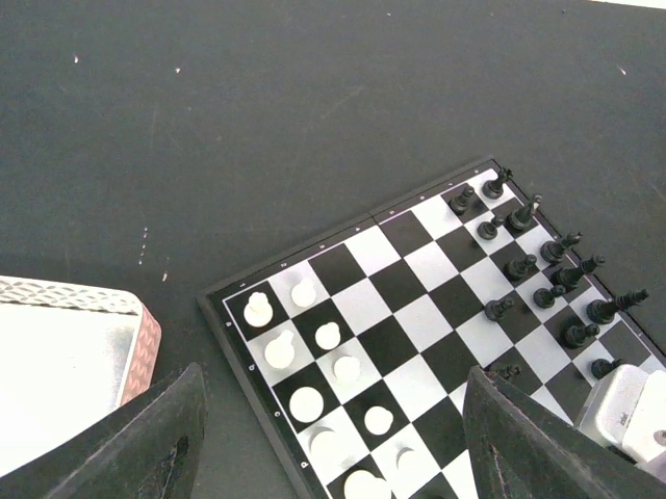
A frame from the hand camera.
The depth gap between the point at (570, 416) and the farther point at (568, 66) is 21.0 cm.
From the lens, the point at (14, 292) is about 23.8 cm away.
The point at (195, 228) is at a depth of 30.2 cm.
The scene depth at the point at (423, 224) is 32.1 cm.
